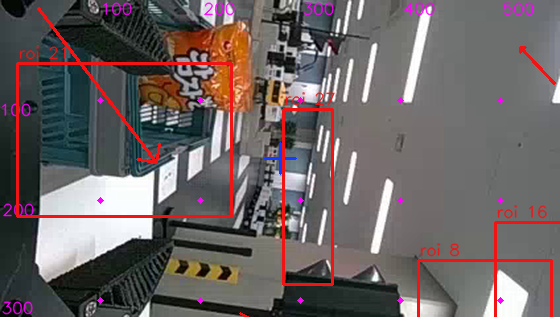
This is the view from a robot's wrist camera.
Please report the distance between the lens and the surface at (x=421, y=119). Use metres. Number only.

3.56

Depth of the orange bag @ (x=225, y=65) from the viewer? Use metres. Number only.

0.45

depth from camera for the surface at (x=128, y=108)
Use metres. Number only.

0.27

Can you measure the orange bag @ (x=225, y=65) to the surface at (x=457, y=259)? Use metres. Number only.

2.85

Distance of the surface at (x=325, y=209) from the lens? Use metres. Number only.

8.72

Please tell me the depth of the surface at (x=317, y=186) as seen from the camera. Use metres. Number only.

10.61

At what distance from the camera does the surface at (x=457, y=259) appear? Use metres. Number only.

2.52

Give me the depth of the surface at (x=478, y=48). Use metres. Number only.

2.65

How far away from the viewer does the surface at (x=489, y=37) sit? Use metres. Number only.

2.52

